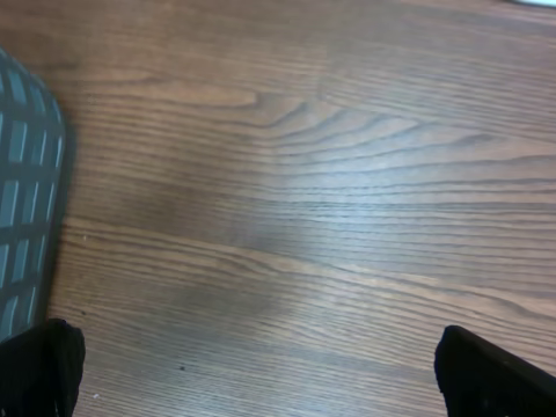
Along the viewing direction, how far away is the surface at (182, 312)? Tell me briefly.

Roughly 296 mm from the viewpoint.

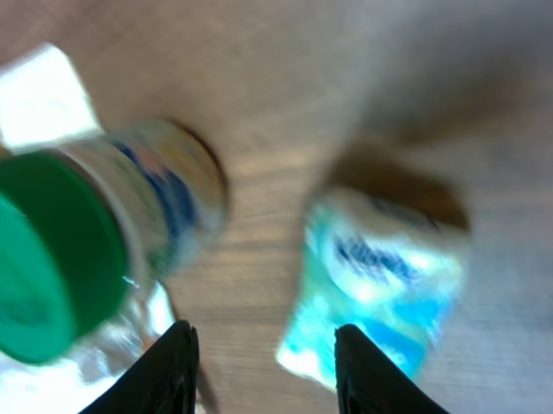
Along the viewing direction, how far away is the surface at (297, 253)? Tell me briefly.

Roughly 164 mm from the viewpoint.

